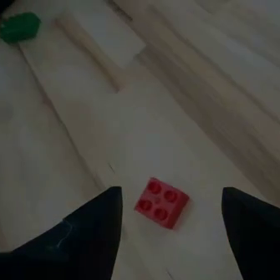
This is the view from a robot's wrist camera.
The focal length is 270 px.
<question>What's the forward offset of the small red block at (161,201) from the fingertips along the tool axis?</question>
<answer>Roughly 9.4cm ahead of the tips.</answer>
